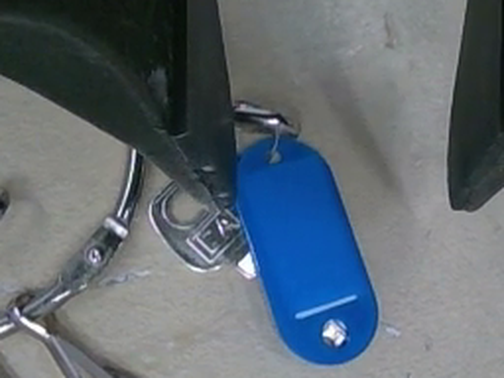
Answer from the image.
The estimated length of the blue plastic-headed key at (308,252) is 50 mm.
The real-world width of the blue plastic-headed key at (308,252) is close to 21 mm.
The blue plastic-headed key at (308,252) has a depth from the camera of 158 mm.
